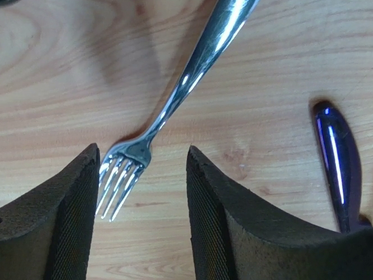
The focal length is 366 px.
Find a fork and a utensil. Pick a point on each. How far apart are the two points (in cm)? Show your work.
Fork: at (210, 45), depth: about 14.8 cm
Utensil: at (337, 159), depth: about 18.1 cm
Offset in the image plane: about 8.6 cm
Depth offset = 18.1 - 14.8 = 3.3 cm
Distance = sqrt(offset in the image plane^2 + depth offset^2) = sqrt(8.6^2 + 3.3^2) = 9.2 cm
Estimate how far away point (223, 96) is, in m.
0.170
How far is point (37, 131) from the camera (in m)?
0.193
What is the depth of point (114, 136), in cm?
19.2
